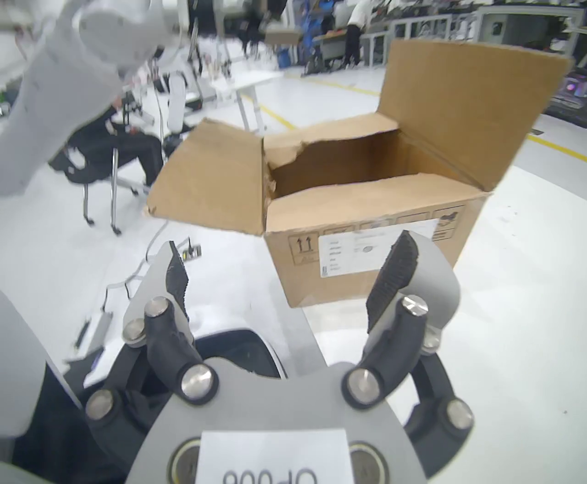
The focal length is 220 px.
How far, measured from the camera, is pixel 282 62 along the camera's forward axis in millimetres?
5496

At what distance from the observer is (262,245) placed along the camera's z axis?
134.4cm

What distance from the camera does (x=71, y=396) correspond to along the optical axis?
471 mm

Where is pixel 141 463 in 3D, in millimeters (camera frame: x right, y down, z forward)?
(-31, 51, 46)

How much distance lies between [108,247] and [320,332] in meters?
1.837

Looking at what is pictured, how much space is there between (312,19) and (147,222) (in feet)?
19.019

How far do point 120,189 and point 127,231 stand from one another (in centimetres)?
84.3

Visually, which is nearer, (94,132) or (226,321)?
(226,321)

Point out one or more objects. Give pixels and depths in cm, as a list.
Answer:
- box (285, 215): 24.9 cm
- white label (366, 250): 25.4 cm

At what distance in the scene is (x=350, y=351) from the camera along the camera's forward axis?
0.278m

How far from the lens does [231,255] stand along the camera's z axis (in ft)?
4.341

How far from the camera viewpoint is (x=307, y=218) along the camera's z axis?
236 mm

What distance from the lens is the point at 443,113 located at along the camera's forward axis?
27.4 centimetres

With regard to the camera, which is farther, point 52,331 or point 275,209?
point 52,331

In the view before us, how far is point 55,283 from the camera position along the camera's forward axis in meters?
1.408

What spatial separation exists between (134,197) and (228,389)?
2.463 meters

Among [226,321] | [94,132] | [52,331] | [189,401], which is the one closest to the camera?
[189,401]

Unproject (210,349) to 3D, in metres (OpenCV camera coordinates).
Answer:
(-0.207, 0.329, 0.643)
